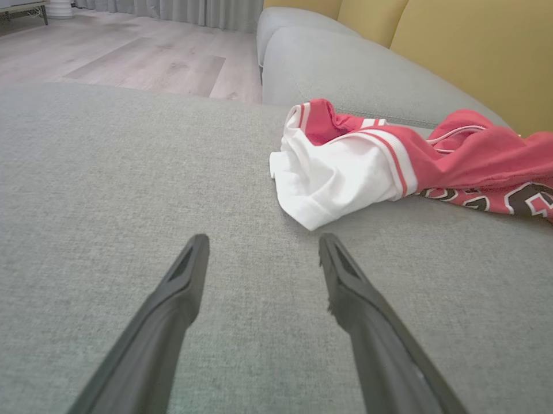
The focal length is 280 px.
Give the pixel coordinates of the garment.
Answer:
(337, 173)

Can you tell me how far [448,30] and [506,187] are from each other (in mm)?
1103

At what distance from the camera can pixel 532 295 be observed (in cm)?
18.2

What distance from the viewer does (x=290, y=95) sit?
64.7 cm

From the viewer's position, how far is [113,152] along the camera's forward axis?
0.225 metres

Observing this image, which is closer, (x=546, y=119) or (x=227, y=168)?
(x=227, y=168)

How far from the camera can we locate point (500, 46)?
2.631ft

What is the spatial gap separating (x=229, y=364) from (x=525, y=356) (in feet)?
0.530

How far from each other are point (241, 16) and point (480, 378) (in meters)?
3.748

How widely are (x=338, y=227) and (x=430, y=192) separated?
9.9cm

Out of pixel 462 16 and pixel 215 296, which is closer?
pixel 215 296

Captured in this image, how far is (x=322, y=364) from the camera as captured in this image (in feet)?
0.428

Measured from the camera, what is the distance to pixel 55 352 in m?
0.113

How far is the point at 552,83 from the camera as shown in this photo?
650mm

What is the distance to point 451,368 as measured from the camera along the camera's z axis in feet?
0.457

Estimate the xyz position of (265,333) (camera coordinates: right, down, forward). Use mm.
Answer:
(-5, 63, 136)

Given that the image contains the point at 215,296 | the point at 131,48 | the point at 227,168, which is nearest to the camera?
the point at 215,296

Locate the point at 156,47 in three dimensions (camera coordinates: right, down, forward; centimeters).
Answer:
(-88.5, -118.1, 205.7)
